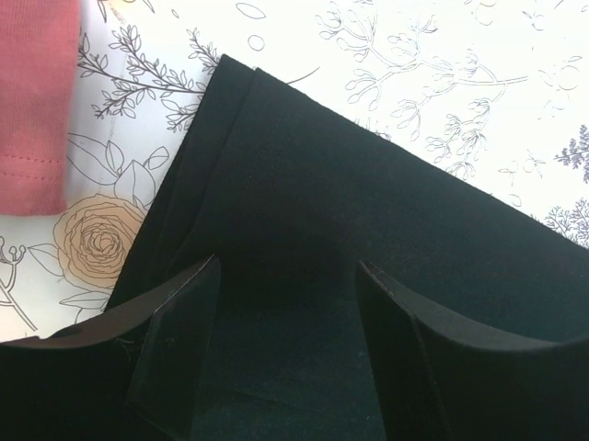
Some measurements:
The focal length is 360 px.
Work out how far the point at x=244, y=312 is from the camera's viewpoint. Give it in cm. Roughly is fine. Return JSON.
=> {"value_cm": 16}
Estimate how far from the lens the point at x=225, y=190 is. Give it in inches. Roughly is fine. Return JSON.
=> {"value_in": 6}
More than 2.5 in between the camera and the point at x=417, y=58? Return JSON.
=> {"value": true}
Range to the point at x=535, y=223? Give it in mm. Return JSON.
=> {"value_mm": 178}
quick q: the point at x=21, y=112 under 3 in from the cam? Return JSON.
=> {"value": false}
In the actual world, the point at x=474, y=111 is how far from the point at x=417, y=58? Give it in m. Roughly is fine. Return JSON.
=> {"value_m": 0.04}
